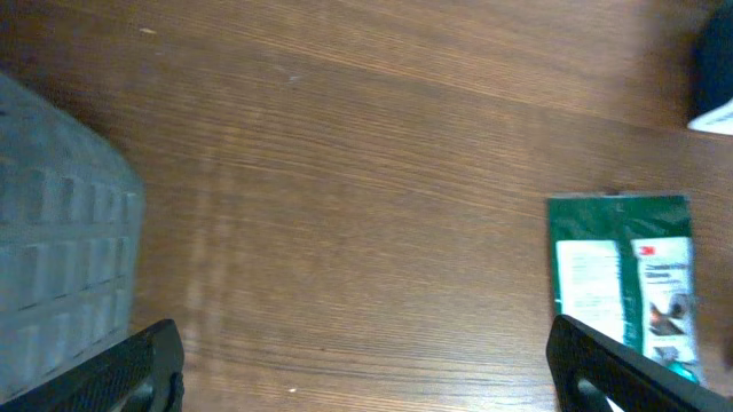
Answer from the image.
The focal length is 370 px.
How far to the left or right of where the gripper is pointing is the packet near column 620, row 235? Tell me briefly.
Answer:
Best guess: 0.237 meters right.
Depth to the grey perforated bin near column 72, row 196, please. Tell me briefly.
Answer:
Close to 0.204 meters.
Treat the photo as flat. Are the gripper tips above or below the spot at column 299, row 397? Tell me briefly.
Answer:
The gripper tips appear above the spot at column 299, row 397 in the photo.
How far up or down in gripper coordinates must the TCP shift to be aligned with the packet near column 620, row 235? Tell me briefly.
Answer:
Move 0.104 meters down.
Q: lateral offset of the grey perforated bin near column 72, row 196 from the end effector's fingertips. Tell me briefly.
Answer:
0.163 meters left, roughly.
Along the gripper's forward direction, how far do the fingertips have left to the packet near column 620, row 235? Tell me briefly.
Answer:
0.229 meters or so.
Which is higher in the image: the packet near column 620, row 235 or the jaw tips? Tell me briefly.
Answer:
In the image, the packet near column 620, row 235 appears higher than the jaw tips.
